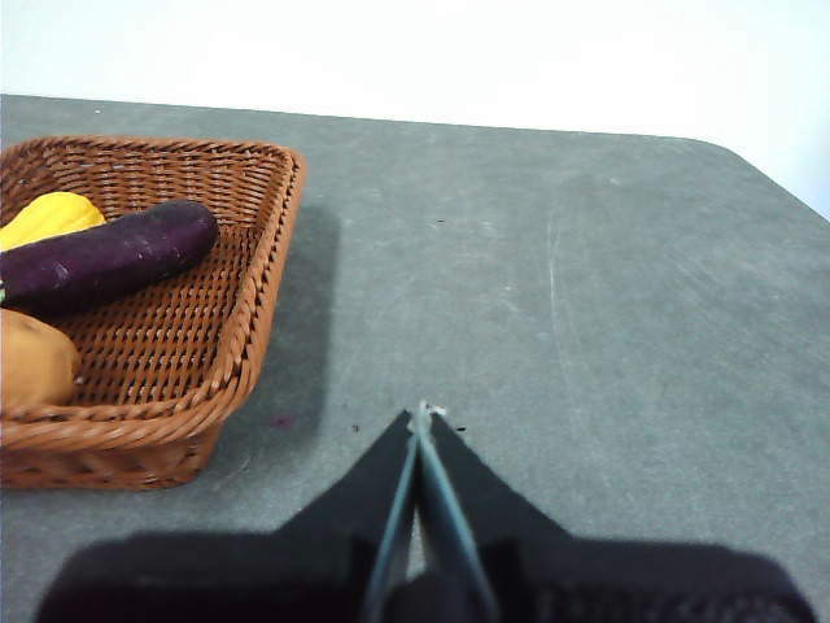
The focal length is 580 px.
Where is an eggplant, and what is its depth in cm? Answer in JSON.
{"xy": [75, 271], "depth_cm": 28.9}
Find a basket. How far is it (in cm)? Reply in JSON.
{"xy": [174, 351], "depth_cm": 30.9}
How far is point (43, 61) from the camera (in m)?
0.657
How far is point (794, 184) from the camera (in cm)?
78.5
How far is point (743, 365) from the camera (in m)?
0.361
